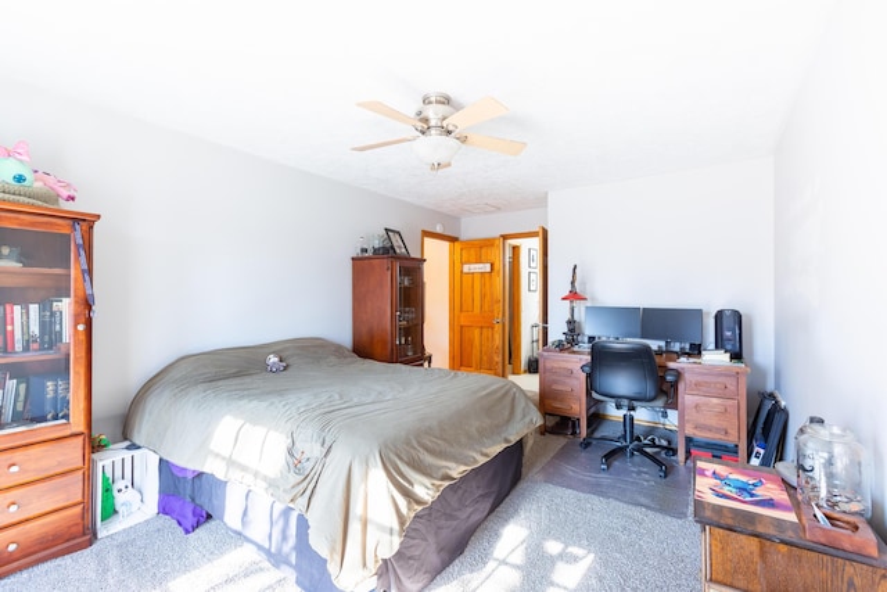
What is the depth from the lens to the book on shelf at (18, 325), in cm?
192.5
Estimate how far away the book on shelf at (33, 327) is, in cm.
197.0
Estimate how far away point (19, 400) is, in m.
1.925
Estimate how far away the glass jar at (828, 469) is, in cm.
110.0
